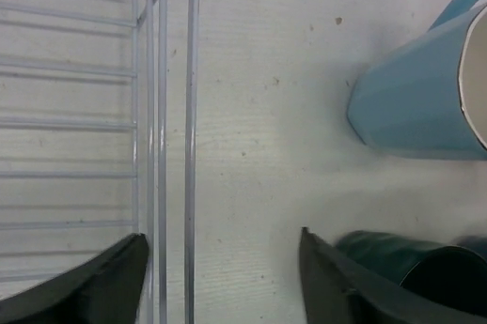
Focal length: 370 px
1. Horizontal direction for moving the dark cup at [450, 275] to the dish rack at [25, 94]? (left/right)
left
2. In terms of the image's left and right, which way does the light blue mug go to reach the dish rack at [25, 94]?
left
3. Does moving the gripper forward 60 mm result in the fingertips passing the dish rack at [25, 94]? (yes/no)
no
